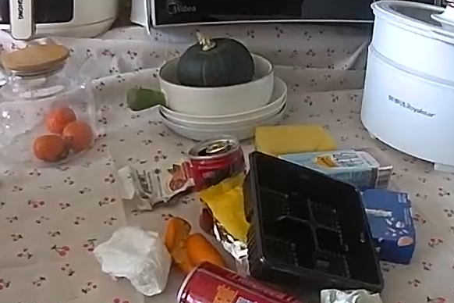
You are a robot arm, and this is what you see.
If a loop walks image rows from top to bottom, which of the white tissue at 134,255 or the squash at 217,62 does it hit last?
the white tissue
If a label said the white tissue at 134,255 is shorter than the black plastic tray at 308,220, would the label be inaccurate?
no
If you kept only the pixel columns with index below width / 2, would the part of the white electric pot at 446,73 still be visible?
no
Would it be a mistake to say the black plastic tray at 308,220 is smaller than the white tissue at 134,255?
yes
